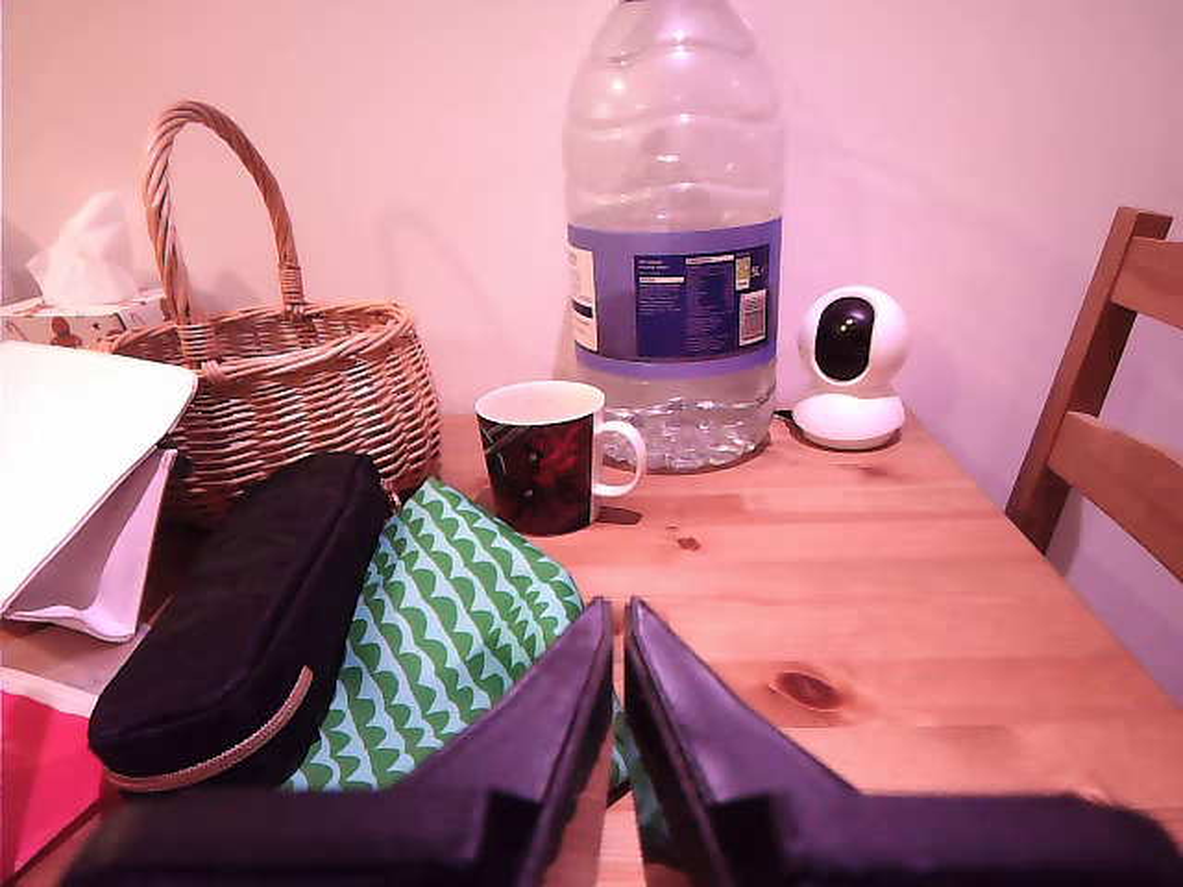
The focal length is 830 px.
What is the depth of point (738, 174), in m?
0.538
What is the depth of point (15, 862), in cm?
29.9
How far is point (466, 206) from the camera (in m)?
0.682
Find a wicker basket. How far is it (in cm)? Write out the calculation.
Location: (298, 379)
Opposite edges: (170, 108), (306, 454)
Size in the image = √((306 − 170)² + (454 − 108)²) = 372 px
Physical size ≈ 22.1 cm
Depth = focal length × physical size / size in the image = 830 × 22.1 / 372 = 49.3 cm
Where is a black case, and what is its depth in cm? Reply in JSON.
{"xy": [215, 701], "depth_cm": 30.7}
